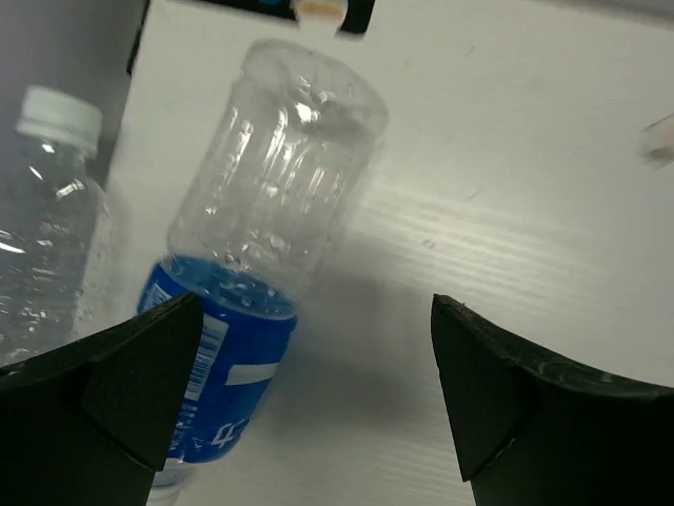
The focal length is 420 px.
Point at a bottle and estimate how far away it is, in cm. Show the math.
Pixel: (260, 215)
Opposite edges: (168, 239), (299, 298)
Span in the image = √((299 - 168)² + (298 - 239)²) = 144 px
Physical span ≈ 7.5 cm
Distance from the camera = focal length × physical span / span in the image = 420 × 7.5 / 144 = 21.9 cm
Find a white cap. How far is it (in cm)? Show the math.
Pixel: (55, 116)
Opposite edges: (54, 142), (69, 95)
Span in the image = √((69 - 54)² + (142 - 95)²) = 49 px
Physical span ≈ 2.1 cm
Distance from the camera = focal length × physical span / span in the image = 420 × 2.1 / 49 = 18.0 cm
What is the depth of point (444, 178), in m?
0.20
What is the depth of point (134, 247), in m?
0.21
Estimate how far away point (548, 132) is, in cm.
19.3
